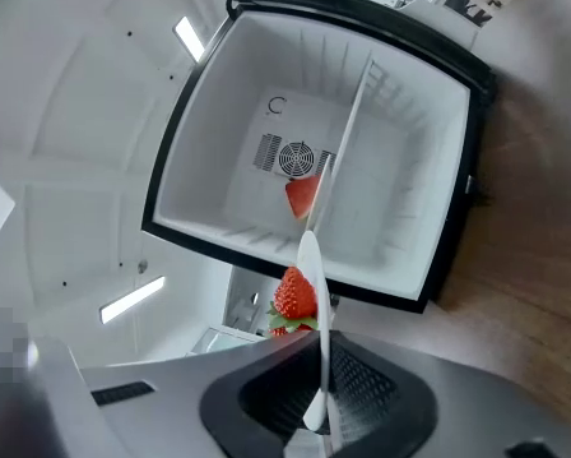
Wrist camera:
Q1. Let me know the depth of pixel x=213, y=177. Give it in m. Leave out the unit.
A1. 0.384

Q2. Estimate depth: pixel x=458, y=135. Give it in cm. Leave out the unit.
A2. 22.7

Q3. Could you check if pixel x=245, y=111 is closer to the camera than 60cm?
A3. yes

